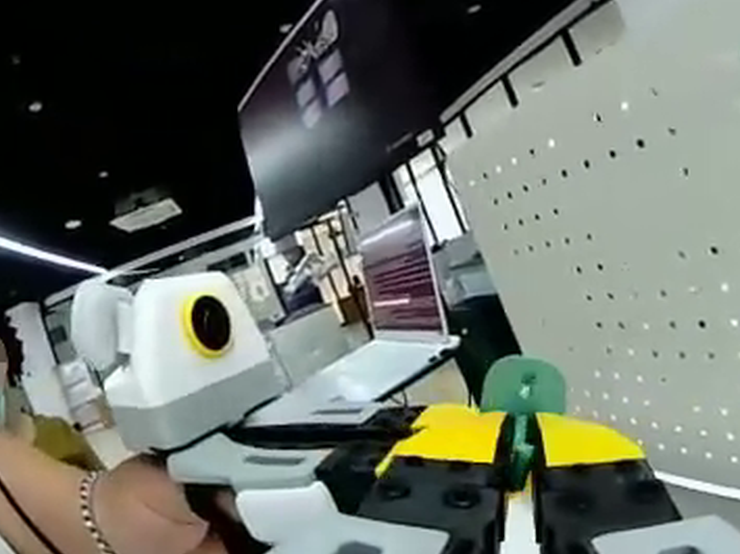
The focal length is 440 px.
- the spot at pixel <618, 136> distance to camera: 237 mm
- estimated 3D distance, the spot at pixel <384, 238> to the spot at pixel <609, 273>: 634 mm
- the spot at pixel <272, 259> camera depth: 5516 mm
